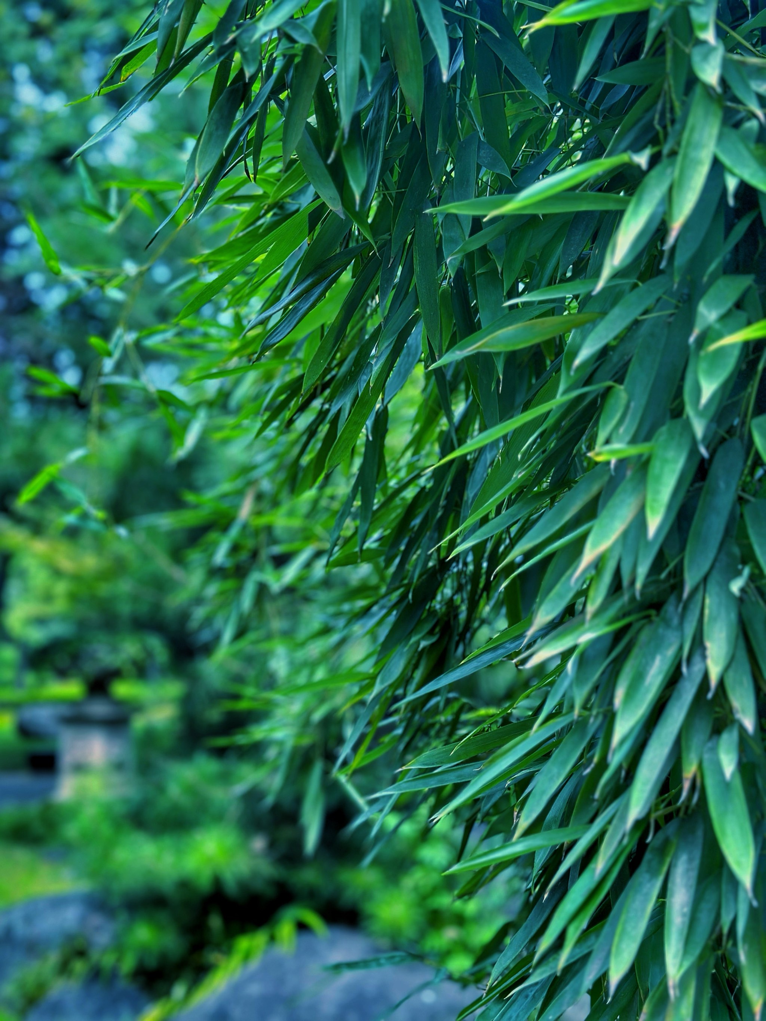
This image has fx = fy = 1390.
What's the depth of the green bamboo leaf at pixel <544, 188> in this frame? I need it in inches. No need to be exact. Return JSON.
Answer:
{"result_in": 28}
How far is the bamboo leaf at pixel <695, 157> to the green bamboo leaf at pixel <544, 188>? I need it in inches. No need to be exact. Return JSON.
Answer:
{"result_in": 3}
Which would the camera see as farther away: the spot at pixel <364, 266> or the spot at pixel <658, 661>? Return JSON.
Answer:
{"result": "spot at pixel <364, 266>"}
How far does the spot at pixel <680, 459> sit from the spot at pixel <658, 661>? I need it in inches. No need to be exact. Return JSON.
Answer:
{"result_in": 4}
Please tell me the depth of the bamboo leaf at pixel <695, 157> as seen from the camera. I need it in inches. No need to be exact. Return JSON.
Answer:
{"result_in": 28}
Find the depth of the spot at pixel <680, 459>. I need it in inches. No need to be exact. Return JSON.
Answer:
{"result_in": 28}
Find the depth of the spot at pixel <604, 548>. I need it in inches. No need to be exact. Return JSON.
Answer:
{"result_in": 28}
